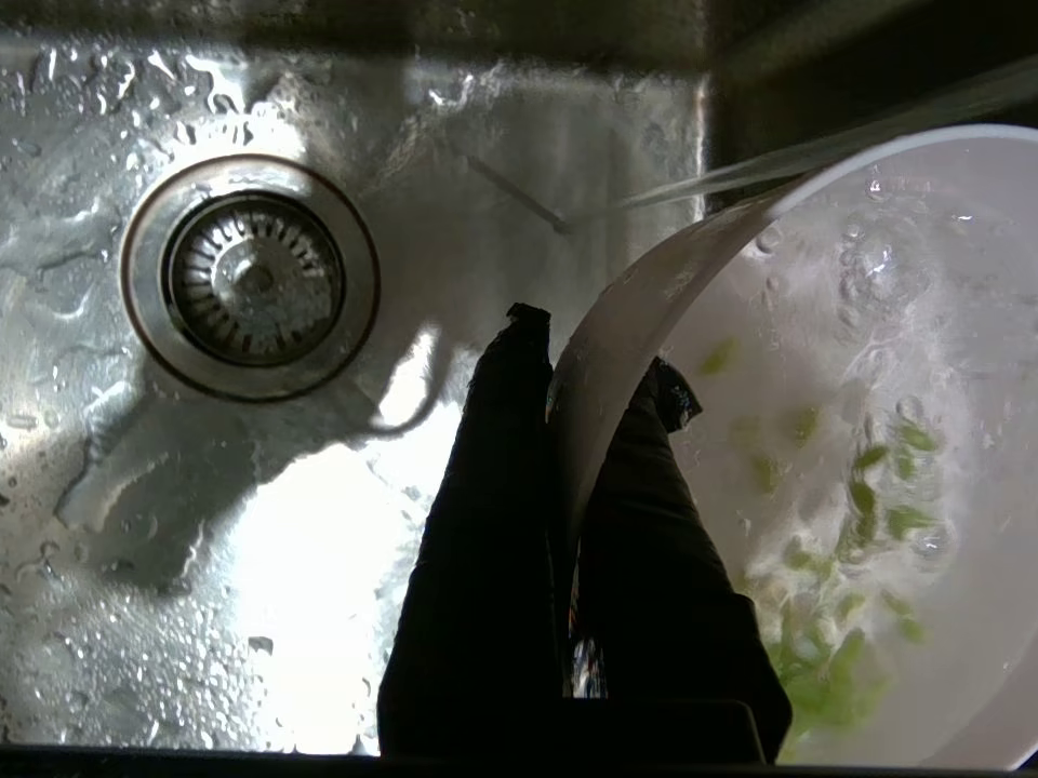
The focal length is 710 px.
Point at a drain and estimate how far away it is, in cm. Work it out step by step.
Position in the image: (251, 268)
Endpoints: (123, 278), (376, 278)
Size in the image = 376 - 123 = 253 px
Actual size ≈ 11.2 cm
Distance = focal length · actual size / size in the image = 710 · 11.2 / 253 = 31.4 cm
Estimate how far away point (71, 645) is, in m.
0.33
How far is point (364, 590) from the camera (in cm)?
36.0
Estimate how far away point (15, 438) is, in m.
0.31
